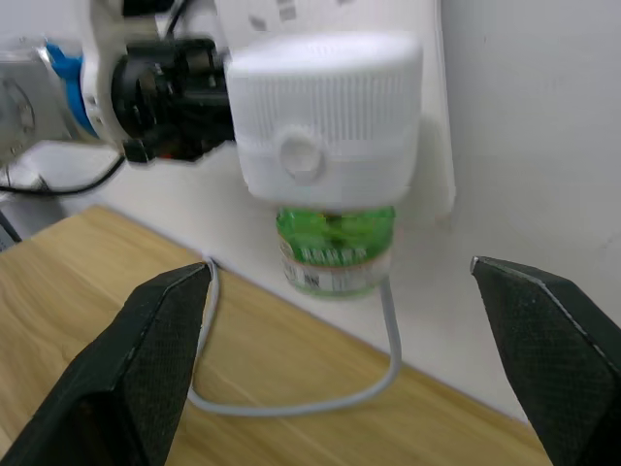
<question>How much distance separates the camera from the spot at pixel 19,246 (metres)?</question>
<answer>Close to 0.569 metres.</answer>
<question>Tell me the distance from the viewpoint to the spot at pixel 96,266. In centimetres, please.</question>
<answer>Close to 51.2 centimetres.</answer>
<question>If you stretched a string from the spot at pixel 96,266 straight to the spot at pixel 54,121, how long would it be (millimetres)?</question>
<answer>They're about 342 millimetres apart.</answer>
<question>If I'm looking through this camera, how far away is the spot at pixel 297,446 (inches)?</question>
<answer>The depth is 12.0 inches.</answer>
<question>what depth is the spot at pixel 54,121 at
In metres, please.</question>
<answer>Depth: 0.221 metres.</answer>
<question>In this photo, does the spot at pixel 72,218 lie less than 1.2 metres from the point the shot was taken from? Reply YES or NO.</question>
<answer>YES</answer>
